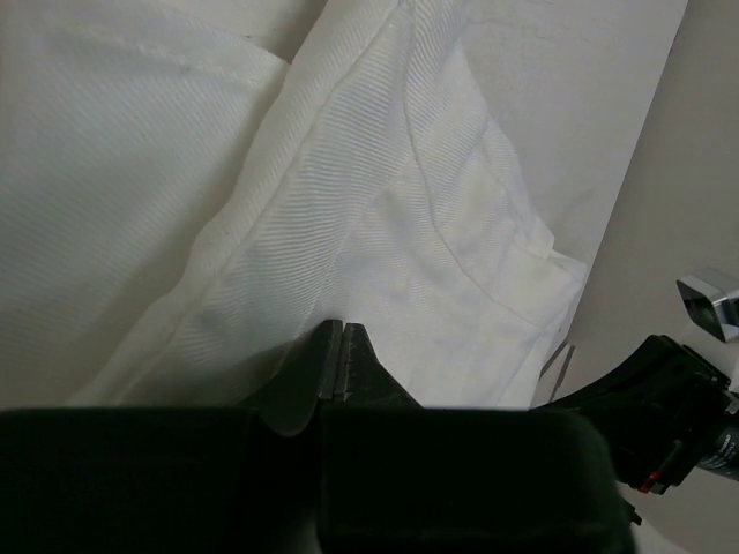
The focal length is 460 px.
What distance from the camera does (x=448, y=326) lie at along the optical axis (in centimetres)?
21.8

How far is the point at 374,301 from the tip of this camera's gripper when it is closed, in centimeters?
2.1

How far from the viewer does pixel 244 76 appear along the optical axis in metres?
0.102

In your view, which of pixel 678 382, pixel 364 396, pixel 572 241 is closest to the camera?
pixel 364 396

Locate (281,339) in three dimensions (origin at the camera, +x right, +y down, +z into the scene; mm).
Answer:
(-23, 17, 131)

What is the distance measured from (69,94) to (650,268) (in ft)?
2.372

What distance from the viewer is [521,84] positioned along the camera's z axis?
0.781ft

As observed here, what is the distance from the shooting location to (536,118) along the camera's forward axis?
0.272m

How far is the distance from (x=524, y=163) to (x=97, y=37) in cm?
26.0

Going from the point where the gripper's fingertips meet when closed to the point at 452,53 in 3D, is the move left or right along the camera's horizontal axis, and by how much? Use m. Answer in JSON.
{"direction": "right", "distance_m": 0.035}

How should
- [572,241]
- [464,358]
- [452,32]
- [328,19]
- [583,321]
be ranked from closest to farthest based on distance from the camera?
[328,19] < [452,32] < [464,358] < [572,241] < [583,321]

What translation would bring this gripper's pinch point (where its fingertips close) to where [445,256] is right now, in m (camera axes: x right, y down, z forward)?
(0.041, -0.027, 0.041)

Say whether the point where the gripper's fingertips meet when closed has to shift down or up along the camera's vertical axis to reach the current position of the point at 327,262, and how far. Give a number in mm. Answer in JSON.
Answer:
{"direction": "up", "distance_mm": 22}

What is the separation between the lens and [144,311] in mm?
104

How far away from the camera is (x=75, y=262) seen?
8.9 cm

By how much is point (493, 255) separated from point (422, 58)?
0.117 m

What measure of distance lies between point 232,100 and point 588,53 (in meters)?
0.293

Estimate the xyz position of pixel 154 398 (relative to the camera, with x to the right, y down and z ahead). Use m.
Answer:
(-0.049, 0.028, 0.106)

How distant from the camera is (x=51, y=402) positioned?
95 millimetres

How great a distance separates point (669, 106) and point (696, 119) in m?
0.035

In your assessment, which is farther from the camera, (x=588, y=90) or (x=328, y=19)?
(x=588, y=90)

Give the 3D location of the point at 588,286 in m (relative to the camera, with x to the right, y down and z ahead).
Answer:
(0.352, 0.008, 0.696)

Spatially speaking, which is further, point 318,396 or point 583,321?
point 583,321

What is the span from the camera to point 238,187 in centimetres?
10.8

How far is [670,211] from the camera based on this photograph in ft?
1.966

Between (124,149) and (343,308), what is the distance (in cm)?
8.3
